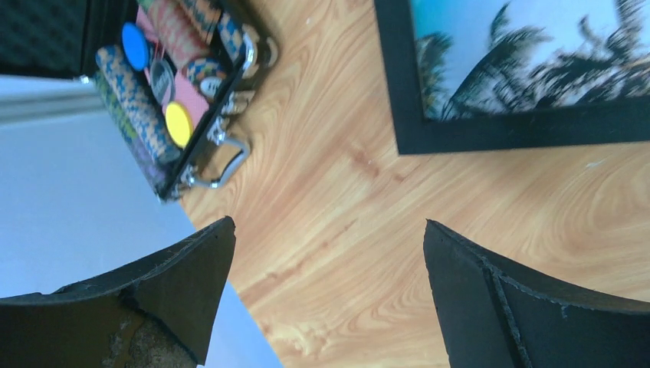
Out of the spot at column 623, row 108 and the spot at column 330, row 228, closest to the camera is the spot at column 623, row 108.
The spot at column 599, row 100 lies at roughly 15.3 centimeters from the camera.
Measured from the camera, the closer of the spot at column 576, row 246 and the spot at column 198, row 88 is the spot at column 576, row 246.
